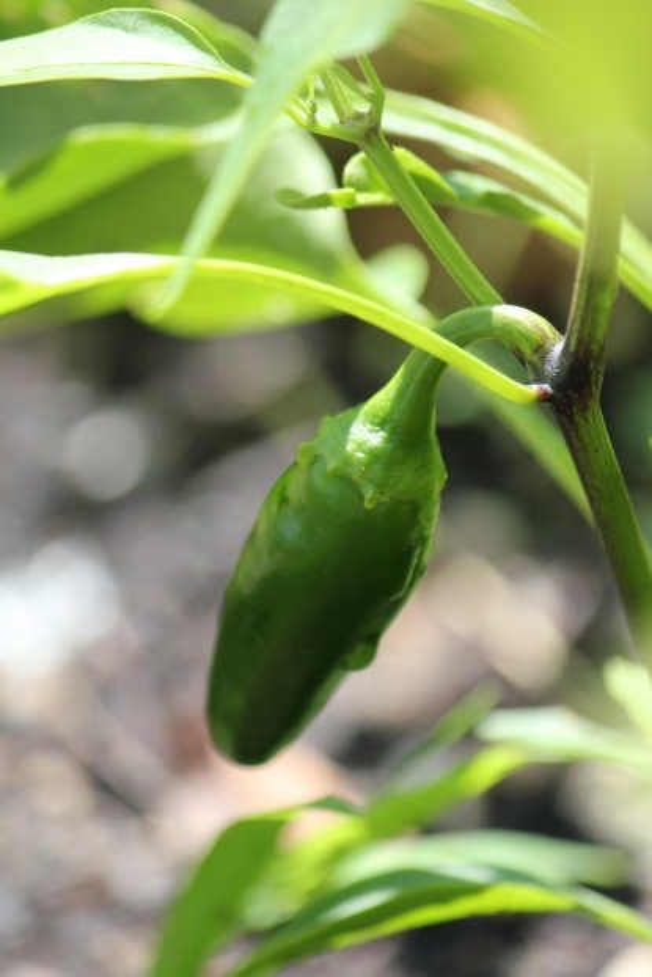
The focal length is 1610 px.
Query: Tell me if the green jalapeno pepper would slide into a 50 millimeters opening without touching the sides. Reply YES or NO.
Result: YES
Query: Camera-to-plant stem at (404, 184) range? Answer in mm. No need to be exact. Just the number.
Result: 179
Query: What's the depth of the green jalapeno pepper in this frame? Answer in mm. No need to be exact. Just the number.
Result: 205
Query: Give me the range from the camera to the narrow pointed leaf at (492, 855). Answer in mm. No need to be exact. Just the number.
Result: 278
